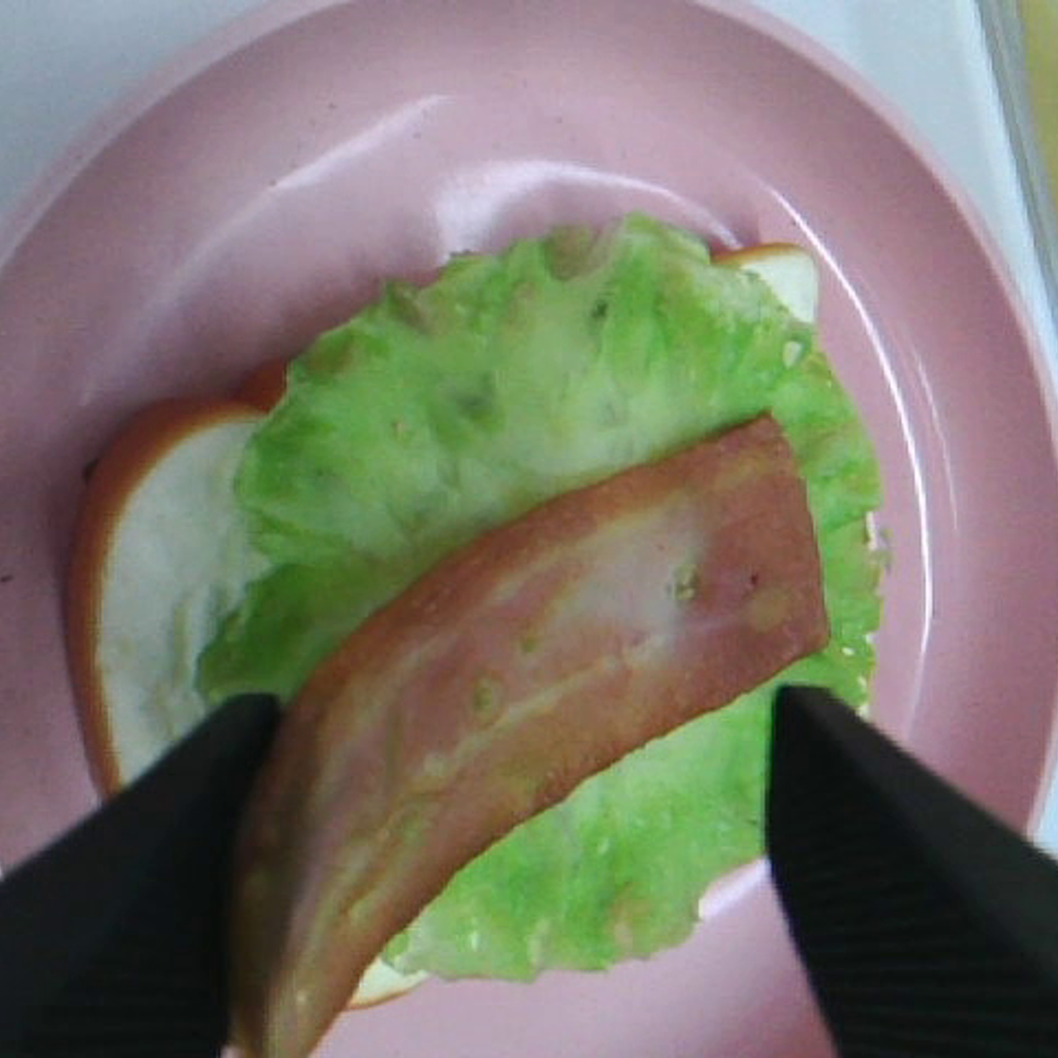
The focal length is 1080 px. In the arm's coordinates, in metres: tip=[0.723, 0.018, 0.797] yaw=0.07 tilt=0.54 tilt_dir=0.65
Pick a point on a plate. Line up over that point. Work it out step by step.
Plate: at (329, 148)
Going straight down, the gripper lands at: (492, 747)
Offset right in the picture ≈ -0.005 m
Offset up in the picture ≈ 0.077 m
Picture right, in the arm's axes = (cos(yaw), sin(yaw)) = (cos(0.07), sin(0.07)) = (0.998, 0.070)
Picture up, in the arm's axes = (-sin(yaw), cos(yaw)) = (-0.070, 0.998)
Move = offset right · picture right + offset up · picture up = -0.005 · (0.998, 0.070) + 0.077 · (-0.070, 0.998) = (-0.010, 0.076) m
Target = tip + move = (0.723, 0.018) + (-0.010, 0.076) = (0.713, 0.094) m
Length of the move = √((-0.010)² + 0.076²) = 0.077 m
Lined up before moving (within 0.02 m)? 0.077 ≥ 0.02, so no
